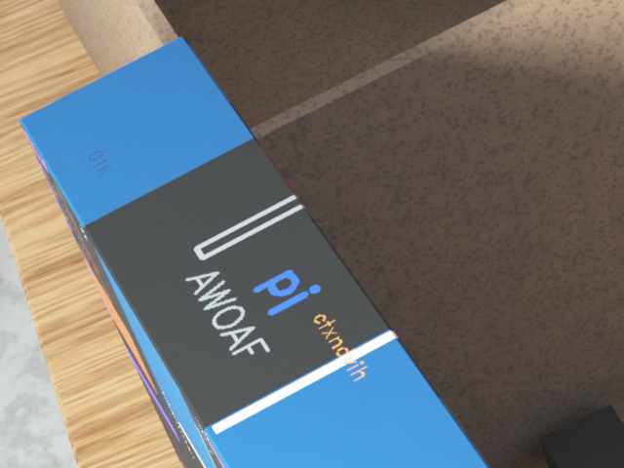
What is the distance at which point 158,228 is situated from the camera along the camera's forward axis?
0.687 meters

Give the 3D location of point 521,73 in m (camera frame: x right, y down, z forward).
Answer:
(0.070, -0.054, 0.826)

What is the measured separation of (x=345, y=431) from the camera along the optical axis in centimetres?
62.1

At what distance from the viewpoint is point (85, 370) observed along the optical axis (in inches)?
41.40

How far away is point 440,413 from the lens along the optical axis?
61.7 centimetres

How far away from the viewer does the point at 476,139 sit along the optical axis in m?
0.836

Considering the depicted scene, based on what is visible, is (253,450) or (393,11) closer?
(253,450)

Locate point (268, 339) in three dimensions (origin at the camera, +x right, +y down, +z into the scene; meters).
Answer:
(-0.011, 0.028, 0.648)

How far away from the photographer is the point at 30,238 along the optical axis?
1.115 metres

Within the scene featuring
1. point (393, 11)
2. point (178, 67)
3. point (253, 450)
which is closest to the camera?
point (253, 450)

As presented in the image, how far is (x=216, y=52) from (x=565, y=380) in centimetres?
30.6

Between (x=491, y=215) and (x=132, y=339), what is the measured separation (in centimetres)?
16.9

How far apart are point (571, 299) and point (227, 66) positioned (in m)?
0.302

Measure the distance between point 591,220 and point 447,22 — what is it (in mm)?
273

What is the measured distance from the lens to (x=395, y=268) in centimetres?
85.9

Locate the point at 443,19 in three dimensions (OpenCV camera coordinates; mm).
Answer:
(61, -99, 1141)

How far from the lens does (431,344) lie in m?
0.891

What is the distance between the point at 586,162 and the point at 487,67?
6.8cm

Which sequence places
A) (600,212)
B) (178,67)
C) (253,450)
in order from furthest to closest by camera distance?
1. (600,212)
2. (178,67)
3. (253,450)

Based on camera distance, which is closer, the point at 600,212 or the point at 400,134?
the point at 400,134

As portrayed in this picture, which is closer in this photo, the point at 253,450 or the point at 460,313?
the point at 253,450

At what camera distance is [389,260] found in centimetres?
85.5

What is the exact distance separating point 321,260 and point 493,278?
22.8 centimetres
